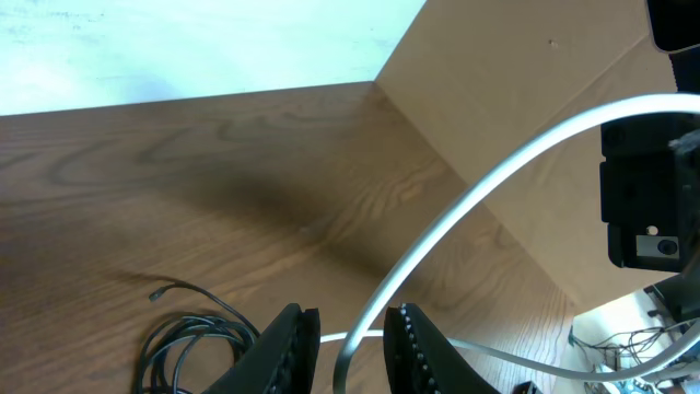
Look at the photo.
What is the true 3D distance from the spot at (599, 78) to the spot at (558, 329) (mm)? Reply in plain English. About 534 millimeters apart.
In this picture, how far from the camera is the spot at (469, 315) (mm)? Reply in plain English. Approximately 654 millimeters.
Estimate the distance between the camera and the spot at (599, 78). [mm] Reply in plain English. It's roughly 702 millimeters from the lens.
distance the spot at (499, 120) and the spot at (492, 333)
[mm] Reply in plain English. Around 484 millimeters.
